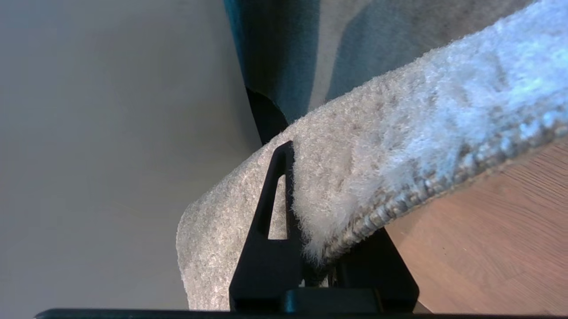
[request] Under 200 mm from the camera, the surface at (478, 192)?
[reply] no
